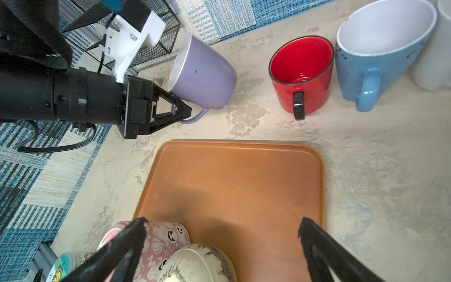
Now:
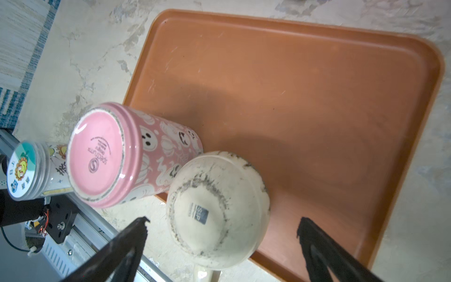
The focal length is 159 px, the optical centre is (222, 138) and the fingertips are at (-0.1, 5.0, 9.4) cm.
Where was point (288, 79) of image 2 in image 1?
[241, 178]
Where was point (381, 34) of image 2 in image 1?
[285, 145]
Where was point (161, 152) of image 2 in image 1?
[151, 251]
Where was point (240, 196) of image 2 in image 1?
[198, 279]
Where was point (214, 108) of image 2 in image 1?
[197, 205]
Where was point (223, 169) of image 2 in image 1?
[188, 259]
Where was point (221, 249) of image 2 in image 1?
out of view
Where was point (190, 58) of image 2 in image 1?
[181, 170]
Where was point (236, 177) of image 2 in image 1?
[196, 264]
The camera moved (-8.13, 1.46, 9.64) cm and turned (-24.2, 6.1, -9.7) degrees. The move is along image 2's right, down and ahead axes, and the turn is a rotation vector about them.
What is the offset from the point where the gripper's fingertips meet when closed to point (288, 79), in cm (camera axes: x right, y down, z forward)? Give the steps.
Match in image 1: (241, 178)
Lens distortion: small
Corrected for the turn = (241, 178) rotated by (24.2, -6.1, 9.7) degrees = (222, 111)
Parallax in x = 222 - 288 = -66 px
Pixels from centre = 222 - 222 = 0 px
Depth = (focal length * move right - pixels from centre * move ahead) / parallax = (159 * (-8.13) - 0 * 9.64) / (-66) = (-1292.67 - 0) / (-66) = -1292.67 / (-66) = 19.6 cm
Right of the camera: about 8.1 cm
Down from the camera: about -6.8 cm
Offset = (right, down, depth) - fingertips = (8.1, -6.8, 19.6) - (-0.1, 5.0, 9.4) = (8.2, -11.8, 10.2) cm
If I closed now, would that point be between the fingertips? no
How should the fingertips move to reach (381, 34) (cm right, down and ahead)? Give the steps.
Match in image 1: (285, 145)
Lens distortion: small
Corrected for the turn = (285, 145) rotated by (24.2, -6.1, 9.7) degrees = (273, 86)
Parallax in x = 273 - 381 = -108 px
Pixels from centre = 273 - 222 = 51 px
Depth = (focal length * move right - pixels from centre * move ahead) / parallax = (159 * (-8.13) - 51 * 9.64) / (-108) = (-1292.67 - 491.64) / (-108) = -1784.31 / (-108) = 16.5 cm
Right of the camera: about 16.6 cm
Down from the camera: about -10.2 cm
Offset = (right, down, depth) - fingertips = (16.6, -10.2, 16.5) - (-0.1, 5.0, 9.4) = (16.7, -15.2, 7.1) cm
If I closed now, would that point be between the fingertips? no
